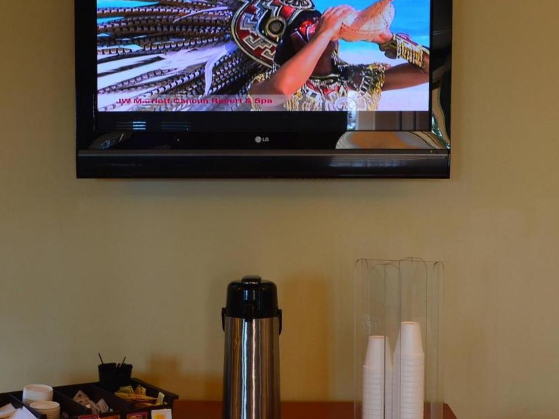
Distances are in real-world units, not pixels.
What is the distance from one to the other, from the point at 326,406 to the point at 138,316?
23.8 inches

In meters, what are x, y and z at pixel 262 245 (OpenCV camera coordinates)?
(-0.05, 0.11, 2.25)

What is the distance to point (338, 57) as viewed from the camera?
2117mm

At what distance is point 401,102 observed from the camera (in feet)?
6.93

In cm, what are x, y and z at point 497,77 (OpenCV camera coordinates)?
(61, -37, 224)

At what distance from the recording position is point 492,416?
2251 mm

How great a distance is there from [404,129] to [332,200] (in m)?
0.29

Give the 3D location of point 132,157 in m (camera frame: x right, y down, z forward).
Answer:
(-0.40, -0.14, 2.11)

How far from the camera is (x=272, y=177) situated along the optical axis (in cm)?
215

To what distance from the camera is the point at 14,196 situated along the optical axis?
2245 mm

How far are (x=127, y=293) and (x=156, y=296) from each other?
8cm

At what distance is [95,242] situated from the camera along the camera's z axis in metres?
2.25

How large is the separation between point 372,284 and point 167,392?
607mm

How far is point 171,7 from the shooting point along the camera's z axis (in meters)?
2.12

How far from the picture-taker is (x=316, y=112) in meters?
2.12

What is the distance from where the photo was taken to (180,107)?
6.97 feet

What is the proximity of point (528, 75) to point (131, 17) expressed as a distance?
1114 mm

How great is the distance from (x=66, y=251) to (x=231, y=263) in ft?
1.60
